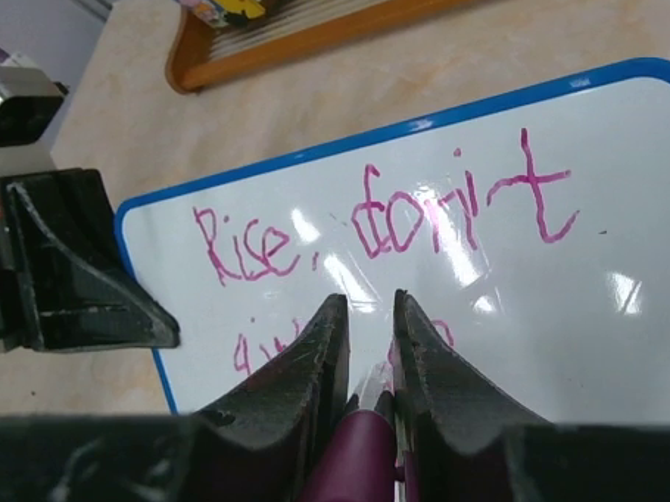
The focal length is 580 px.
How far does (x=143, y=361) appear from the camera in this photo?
19.94 inches

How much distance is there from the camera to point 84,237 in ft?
1.123

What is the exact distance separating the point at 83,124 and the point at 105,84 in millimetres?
59

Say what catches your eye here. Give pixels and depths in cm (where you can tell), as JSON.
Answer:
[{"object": "board", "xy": [610, 326], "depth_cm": 19.1}, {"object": "lettering", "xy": [389, 215], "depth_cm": 23.2}, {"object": "purple-capped marker", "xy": [351, 486]}]

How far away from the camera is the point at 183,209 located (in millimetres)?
303

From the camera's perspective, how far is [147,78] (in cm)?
69.9

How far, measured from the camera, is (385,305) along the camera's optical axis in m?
0.244

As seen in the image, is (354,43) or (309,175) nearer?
(309,175)

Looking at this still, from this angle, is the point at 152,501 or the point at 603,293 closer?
the point at 152,501

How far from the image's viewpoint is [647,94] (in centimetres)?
16.6

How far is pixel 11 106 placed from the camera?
32.2 centimetres

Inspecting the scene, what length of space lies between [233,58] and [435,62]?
0.220 metres

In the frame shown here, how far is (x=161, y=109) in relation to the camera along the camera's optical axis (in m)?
0.652

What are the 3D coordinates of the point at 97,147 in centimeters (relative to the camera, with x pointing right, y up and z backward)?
(-28.1, 12.4, -70.9)

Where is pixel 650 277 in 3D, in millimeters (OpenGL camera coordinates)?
(103, -9, -179)

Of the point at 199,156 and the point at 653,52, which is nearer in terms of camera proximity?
the point at 653,52

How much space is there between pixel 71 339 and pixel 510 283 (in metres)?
0.259

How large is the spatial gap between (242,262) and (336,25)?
27.6 cm
